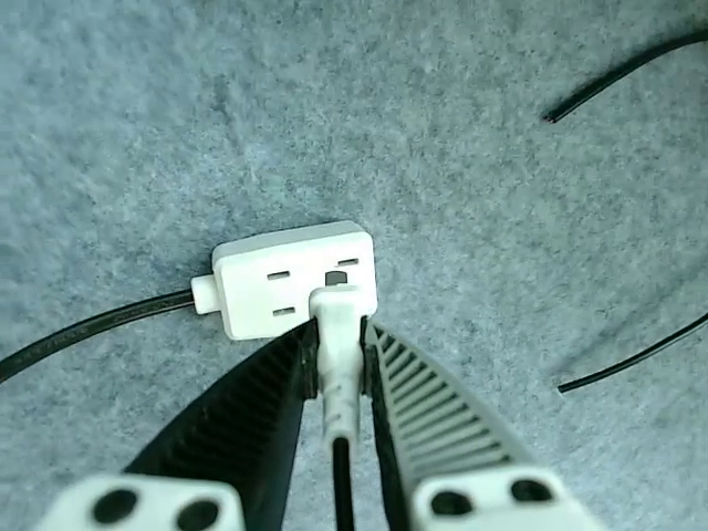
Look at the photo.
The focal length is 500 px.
- Not the pixel distance, the real one: how far is point (329, 147) from the grey carpet seen at (499, 166) in cm? Just the number.
= 6.5
- The white three-way plastic outlet block seen at (278, 278) and the small white moulded two-prong plug seen at (335, 315): distance in cm? Just the number.
= 2.8
- The white three-way plastic outlet block seen at (278, 278) or the grey carpet seen at (499, 166): which one is farther away from the camera?
= grey carpet
- depth of the small white moulded two-prong plug seen at (335, 315)
Report lengths in cm. Just the number.
= 13.4
